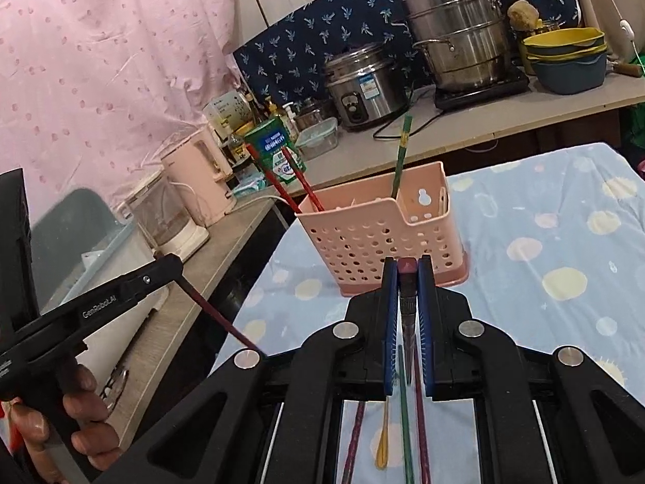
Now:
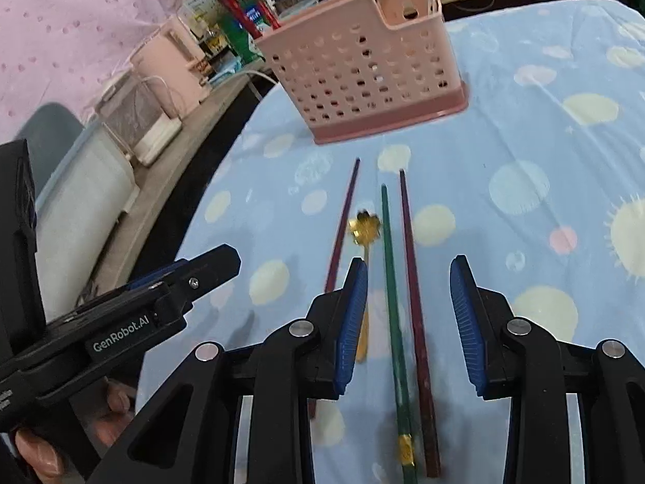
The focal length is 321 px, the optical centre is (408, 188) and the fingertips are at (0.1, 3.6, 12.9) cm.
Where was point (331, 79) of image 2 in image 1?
[359, 255]
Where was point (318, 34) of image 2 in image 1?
[350, 222]
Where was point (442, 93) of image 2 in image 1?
[448, 270]
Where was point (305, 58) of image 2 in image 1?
[338, 236]
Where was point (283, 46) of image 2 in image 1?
[321, 224]
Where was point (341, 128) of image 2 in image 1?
[365, 288]
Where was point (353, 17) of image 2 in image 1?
[380, 213]
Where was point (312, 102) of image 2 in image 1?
[342, 267]
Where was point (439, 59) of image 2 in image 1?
[446, 246]
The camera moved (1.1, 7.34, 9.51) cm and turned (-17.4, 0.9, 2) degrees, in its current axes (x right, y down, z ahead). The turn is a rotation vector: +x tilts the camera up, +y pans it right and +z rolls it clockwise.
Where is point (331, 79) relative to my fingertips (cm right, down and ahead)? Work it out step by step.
In image 1: (359, 255)
Lens distortion: too large to triangulate
Depth by eye ≈ 30.3 cm
Right of the camera ≈ -7.8 cm
Down from the camera ≈ -10.9 cm
Offset = (right, down, depth) - fingertips = (-7.8, -10.9, 30.3) - (0.1, 3.6, 12.9) = (-7.9, -14.5, 17.4) cm
Would closing now pinch that exact spot? no
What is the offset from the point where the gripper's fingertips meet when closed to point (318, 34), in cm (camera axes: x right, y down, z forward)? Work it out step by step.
In image 1: (350, 222)
Lens distortion: too large to triangulate
Depth by eye ≈ 26.4 cm
Right of the camera ≈ -8.3 cm
Down from the camera ≈ -14.2 cm
Offset = (right, down, depth) - fingertips = (-8.3, -14.2, 26.4) - (0.1, 3.6, 12.9) = (-8.4, -17.8, 13.5) cm
Would closing now pinch that exact spot? no
